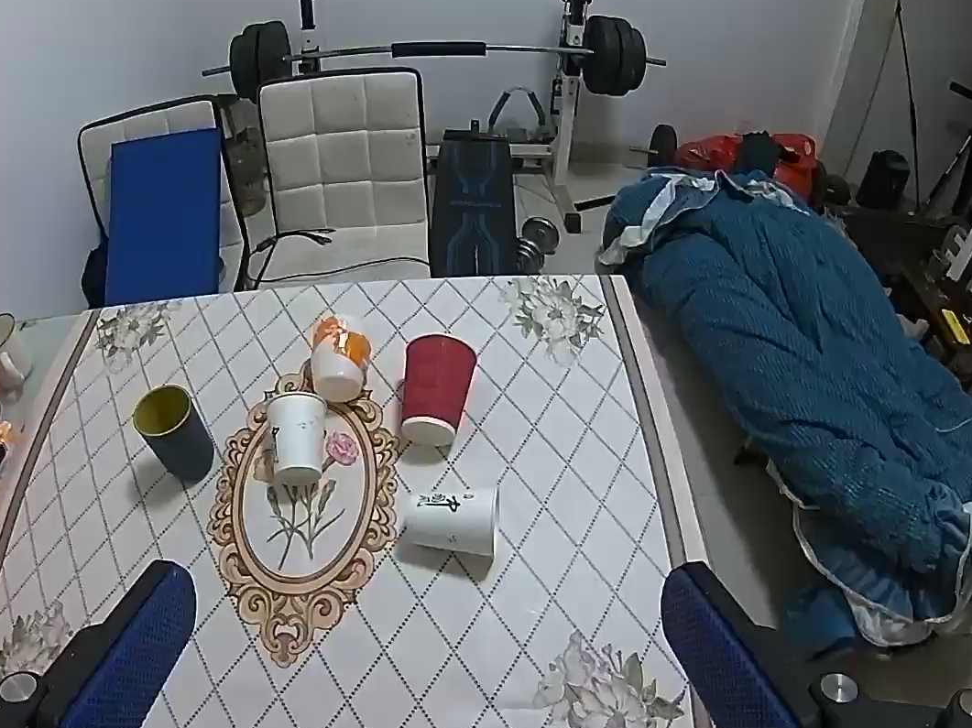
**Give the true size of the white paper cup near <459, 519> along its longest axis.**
around 3.6 in

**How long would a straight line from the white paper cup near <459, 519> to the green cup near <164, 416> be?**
around 14.0 in

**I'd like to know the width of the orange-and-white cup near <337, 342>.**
around 2.8 in

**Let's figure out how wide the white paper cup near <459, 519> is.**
around 2.4 in

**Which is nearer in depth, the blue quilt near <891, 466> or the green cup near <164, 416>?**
the green cup

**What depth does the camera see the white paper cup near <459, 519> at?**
around 21.5 in

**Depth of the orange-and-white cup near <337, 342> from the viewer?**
around 26.8 in

